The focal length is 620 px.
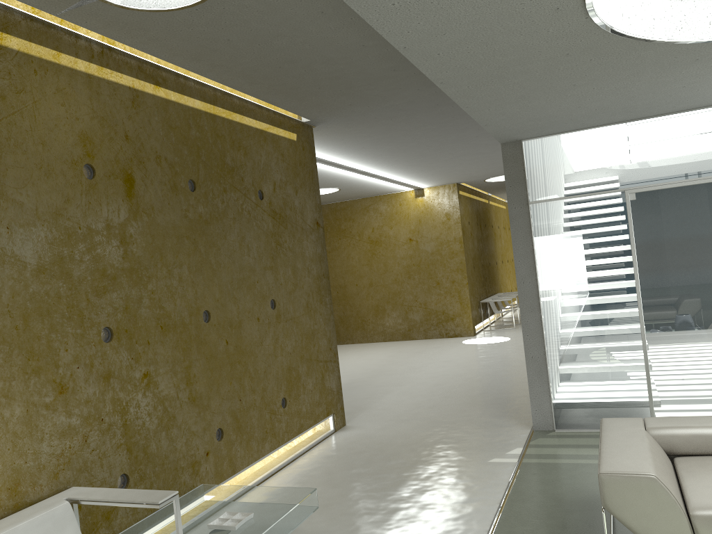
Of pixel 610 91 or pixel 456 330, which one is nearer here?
pixel 610 91

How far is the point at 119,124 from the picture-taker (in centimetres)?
404

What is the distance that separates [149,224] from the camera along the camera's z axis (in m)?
4.19

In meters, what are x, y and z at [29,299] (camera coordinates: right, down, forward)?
(-1.74, 0.17, 3.28)

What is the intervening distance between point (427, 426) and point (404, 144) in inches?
154

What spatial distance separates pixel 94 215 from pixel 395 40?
2127mm

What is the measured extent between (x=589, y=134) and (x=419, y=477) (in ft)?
10.8

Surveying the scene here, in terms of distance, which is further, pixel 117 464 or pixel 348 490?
pixel 348 490

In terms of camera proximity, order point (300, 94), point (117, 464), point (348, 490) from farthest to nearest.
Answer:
point (300, 94) > point (348, 490) > point (117, 464)

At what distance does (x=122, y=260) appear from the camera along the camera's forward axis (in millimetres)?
3926

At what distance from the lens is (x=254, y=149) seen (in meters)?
5.59

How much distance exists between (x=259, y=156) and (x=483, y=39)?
3.09 meters

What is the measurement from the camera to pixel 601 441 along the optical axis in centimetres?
341

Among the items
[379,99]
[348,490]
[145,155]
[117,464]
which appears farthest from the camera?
[379,99]

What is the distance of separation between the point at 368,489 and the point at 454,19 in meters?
3.44

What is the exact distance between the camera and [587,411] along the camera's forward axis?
5.58 meters

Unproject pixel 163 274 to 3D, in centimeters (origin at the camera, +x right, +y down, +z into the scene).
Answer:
(-134, 6, 427)

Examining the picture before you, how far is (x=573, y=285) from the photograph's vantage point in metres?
5.58

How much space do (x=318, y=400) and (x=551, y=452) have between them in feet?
7.55

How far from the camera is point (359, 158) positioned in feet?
29.6

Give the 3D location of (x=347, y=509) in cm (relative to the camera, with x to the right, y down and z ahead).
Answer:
(-6, 171, 436)

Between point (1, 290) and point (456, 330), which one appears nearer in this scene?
point (1, 290)

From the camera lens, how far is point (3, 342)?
3115mm
